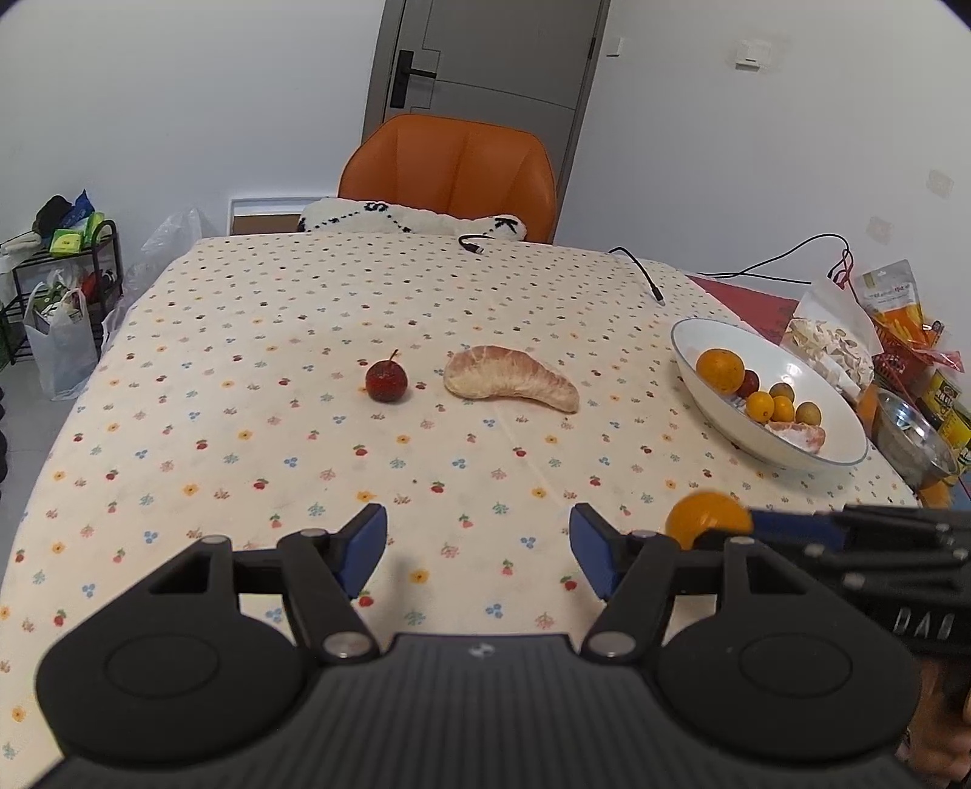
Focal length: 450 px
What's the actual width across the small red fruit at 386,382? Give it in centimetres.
A gripper closing on the small red fruit at 386,382 needs an opening of about 2.5 cm.
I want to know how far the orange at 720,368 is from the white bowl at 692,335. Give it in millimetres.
Straight-line distance, the orange at 720,368 to the white bowl at 692,335: 65 mm.
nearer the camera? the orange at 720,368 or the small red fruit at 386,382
Checking the orange at 720,368 against the small red fruit at 386,382, the one with less depth is the small red fruit.
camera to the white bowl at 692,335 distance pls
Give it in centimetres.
Looking through the camera, the white bowl at 692,335 is about 38.0 cm away.
